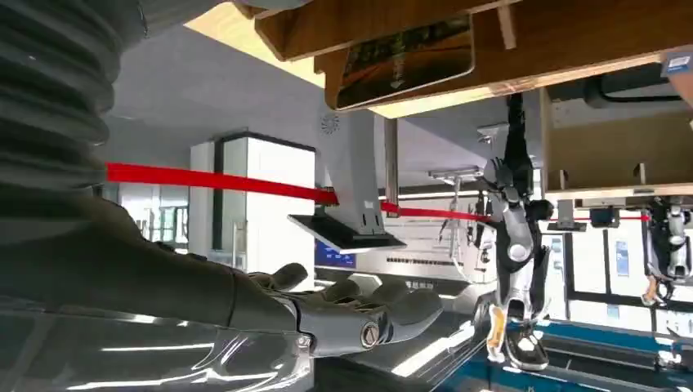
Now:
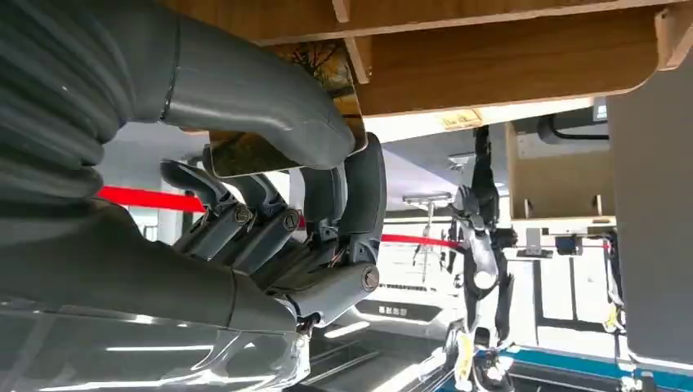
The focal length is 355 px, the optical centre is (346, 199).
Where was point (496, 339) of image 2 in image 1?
[530, 311]
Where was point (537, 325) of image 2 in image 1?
[567, 299]
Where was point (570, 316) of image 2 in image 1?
[603, 290]
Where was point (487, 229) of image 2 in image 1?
[521, 201]
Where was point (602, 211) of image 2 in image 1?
[646, 180]
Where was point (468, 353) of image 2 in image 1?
[501, 325]
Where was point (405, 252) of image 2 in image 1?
[431, 227]
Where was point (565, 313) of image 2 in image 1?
[597, 286]
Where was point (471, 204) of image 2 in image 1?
[504, 176]
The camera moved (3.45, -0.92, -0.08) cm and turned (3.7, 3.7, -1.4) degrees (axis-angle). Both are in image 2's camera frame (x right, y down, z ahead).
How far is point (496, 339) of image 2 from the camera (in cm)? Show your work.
Match in image 1: (530, 311)
Lens distortion: small
Without the rotation = (530, 311) rotated by (-3.7, -3.7, 1.4) degrees = (503, 337)
Disparity in x = 503 - 496 = 7 px, too small to triangulate
Depth ~ 171.8 cm
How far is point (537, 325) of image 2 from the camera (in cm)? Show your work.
Match in image 1: (567, 299)
Lens distortion: small
Without the rotation = (567, 299) rotated by (-3.7, -3.7, 1.4) degrees = (538, 325)
Disparity in x = 538 - 537 = 1 px, too small to triangulate
Depth ~ 705.2 cm
